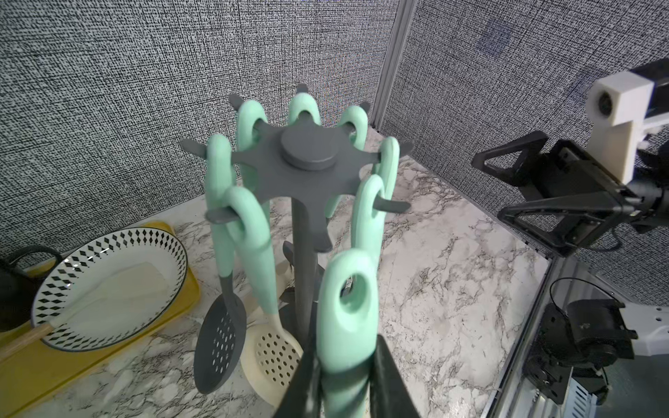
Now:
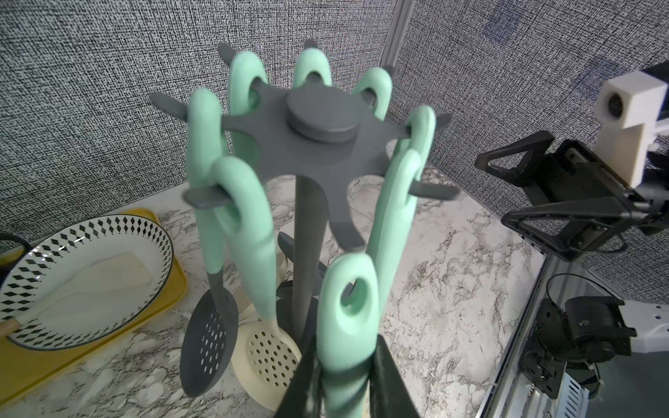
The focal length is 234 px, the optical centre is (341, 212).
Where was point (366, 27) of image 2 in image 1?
[365, 47]
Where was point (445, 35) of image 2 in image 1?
[441, 50]
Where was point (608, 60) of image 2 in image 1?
[599, 69]
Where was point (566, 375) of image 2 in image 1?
[572, 380]
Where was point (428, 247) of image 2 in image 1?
[430, 253]
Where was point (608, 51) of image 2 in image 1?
[598, 60]
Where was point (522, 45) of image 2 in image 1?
[514, 57]
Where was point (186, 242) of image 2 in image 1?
[199, 252]
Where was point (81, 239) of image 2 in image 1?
[105, 251]
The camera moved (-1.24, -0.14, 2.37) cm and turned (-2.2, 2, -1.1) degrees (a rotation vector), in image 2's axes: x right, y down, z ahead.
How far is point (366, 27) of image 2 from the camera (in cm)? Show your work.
Match in image 1: (365, 47)
Lens distortion: small, but non-square pixels can throw off triangulation
Depth ≈ 65.5 cm
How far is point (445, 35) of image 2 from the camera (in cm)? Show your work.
Match in image 1: (441, 50)
Lens distortion: small, but non-square pixels can throw off triangulation
Depth ≈ 64.3 cm
